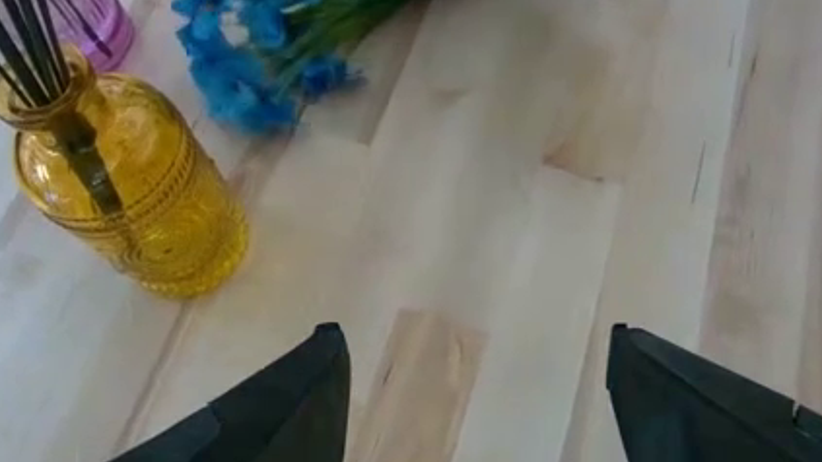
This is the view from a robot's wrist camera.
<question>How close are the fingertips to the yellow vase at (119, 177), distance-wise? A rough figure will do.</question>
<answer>About 18cm.</answer>
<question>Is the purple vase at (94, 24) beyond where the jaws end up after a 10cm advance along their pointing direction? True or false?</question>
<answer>True.</answer>
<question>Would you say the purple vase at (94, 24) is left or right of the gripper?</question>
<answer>Left.</answer>
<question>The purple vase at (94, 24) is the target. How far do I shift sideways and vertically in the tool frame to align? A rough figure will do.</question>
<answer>Left: 20cm, then up: 5cm.</answer>
